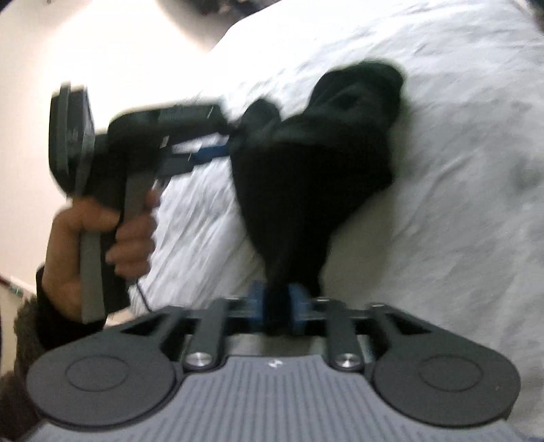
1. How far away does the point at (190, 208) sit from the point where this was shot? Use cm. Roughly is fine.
~39 centimeters
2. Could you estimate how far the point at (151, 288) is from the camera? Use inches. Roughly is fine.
~14 inches
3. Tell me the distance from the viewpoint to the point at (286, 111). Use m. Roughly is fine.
~0.34 meters
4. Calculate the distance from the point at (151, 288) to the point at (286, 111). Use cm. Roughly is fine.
~34 centimeters
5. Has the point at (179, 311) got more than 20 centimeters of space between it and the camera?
no
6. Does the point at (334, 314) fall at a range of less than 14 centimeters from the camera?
yes
